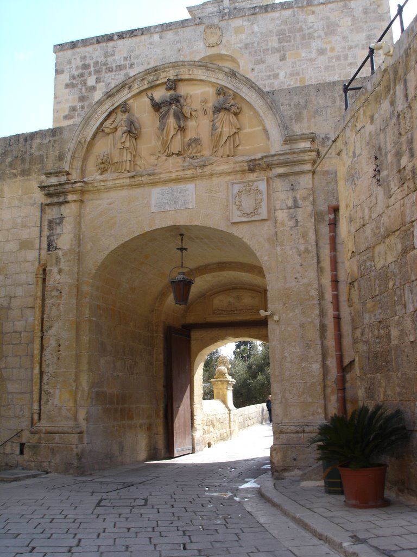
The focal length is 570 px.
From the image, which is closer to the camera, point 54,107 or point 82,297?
point 82,297

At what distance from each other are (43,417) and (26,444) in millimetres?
437

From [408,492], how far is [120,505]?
285cm

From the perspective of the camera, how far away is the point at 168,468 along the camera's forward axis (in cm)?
920

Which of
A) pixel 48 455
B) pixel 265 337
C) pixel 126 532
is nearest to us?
pixel 126 532

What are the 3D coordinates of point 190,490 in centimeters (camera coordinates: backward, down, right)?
(-696, 259, -22)

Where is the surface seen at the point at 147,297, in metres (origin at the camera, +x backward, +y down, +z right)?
(-10.64, 0.35, -1.13)

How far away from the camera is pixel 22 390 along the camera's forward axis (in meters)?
8.68

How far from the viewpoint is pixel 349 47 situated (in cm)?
1465

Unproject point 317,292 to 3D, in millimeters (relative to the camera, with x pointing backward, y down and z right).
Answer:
(-7570, 184, 1454)

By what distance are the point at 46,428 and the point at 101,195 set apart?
3.59 m

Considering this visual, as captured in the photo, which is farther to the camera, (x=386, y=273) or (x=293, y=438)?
(x=293, y=438)

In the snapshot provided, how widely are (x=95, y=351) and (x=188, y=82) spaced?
173 inches

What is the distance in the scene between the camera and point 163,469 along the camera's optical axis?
9.04m

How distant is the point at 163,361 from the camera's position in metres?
11.2

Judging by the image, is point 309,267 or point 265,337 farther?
point 265,337

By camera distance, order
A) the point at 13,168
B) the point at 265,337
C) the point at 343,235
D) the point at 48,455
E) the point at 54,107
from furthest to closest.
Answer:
1. the point at 54,107
2. the point at 265,337
3. the point at 13,168
4. the point at 48,455
5. the point at 343,235

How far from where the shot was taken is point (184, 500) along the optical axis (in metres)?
6.25

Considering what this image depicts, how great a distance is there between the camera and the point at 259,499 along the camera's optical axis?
6168 millimetres

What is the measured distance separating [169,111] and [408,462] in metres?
6.13

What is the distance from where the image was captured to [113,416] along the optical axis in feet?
29.7

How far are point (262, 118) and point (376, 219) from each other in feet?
11.0

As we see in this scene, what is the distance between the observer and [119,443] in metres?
9.20
